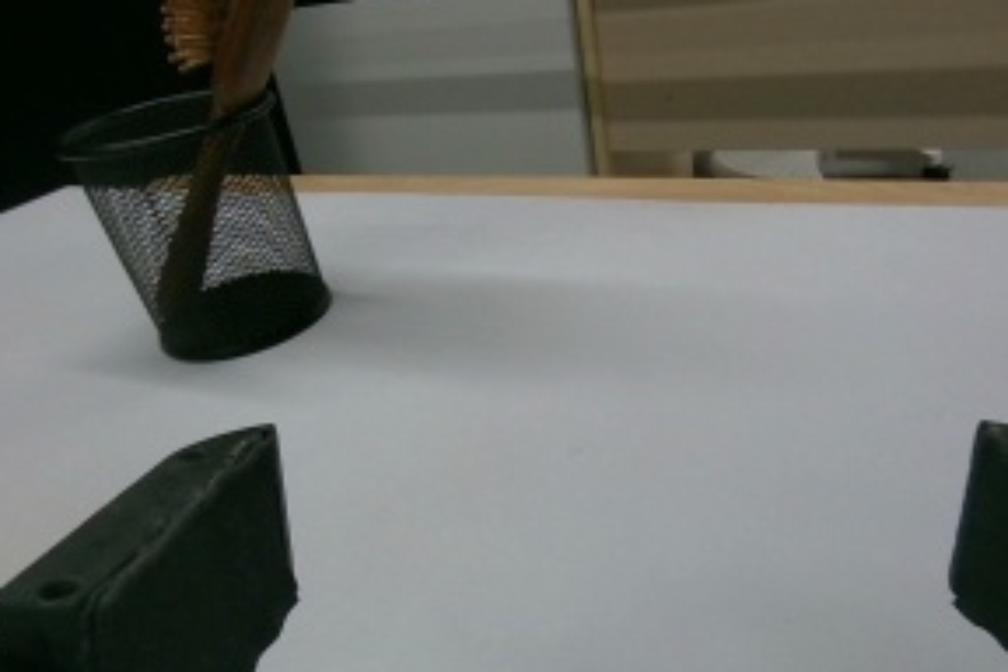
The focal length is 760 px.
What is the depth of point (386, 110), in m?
1.662
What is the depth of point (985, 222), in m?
0.343
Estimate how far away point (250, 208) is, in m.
0.315
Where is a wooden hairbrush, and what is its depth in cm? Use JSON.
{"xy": [218, 36], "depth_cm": 28.3}
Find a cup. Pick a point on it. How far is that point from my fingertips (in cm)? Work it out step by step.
Where the fingertips would meet: at (614, 453), depth ≈ 11.2 cm
Cup: at (215, 246), depth ≈ 31.3 cm
Ahead = object depth − fingertip depth = 31.3 − 11.2 = 20.1 cm
Right of the fingertips ≈ -14.9 cm
Down from the fingertips ≈ -7.3 cm
Distance = √(ahead² + right² + down²) = √(20.1² + (-14.9)² + (-7.3)²) = 26.1 cm
